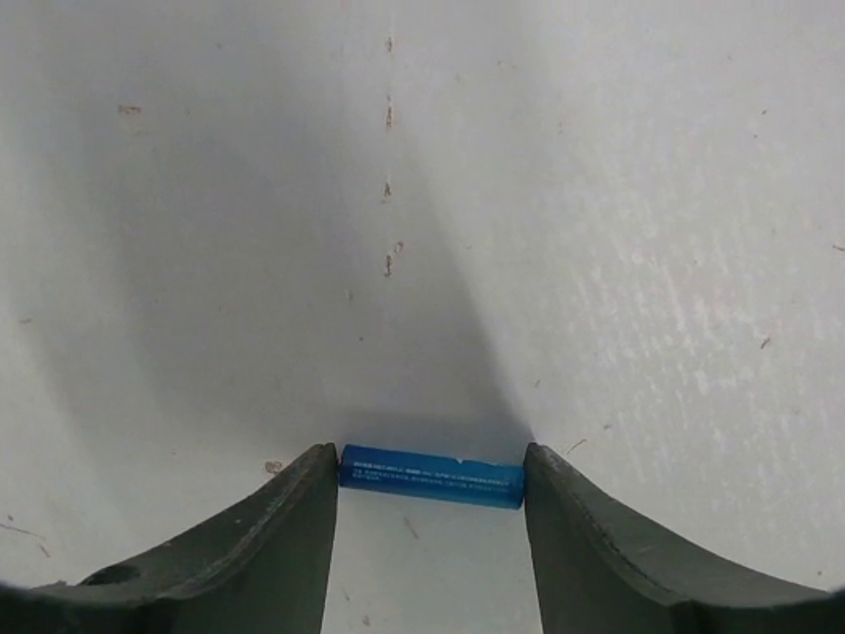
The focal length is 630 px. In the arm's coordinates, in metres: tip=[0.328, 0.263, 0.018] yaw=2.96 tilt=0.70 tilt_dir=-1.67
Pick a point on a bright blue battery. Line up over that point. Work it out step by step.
Bright blue battery: at (401, 473)
Going straight down, the gripper lands at: (430, 460)
Error right in the picture: about -0.007 m
Error up in the picture: about -0.002 m
Picture right, in the arm's axes = (cos(yaw), sin(yaw)) = (cos(2.96), sin(2.96)) = (-0.984, 0.181)
Picture up, in the arm's axes = (-sin(yaw), cos(yaw)) = (-0.181, -0.984)
Move = error right * picture right + error up * picture up = -0.007 * (-0.984, 0.181) + (-0.002) * (-0.181, -0.984) = (0.007, 0.001) m
Goal = tip + move = (0.328, 0.263) + (0.007, 0.001) = (0.335, 0.264) m
Length of the move = sqrt(0.007^2 + 0.001^2) = 0.007 m
Lined up to begin with (within 0.02 m)? 0.007 < 0.02, so yes
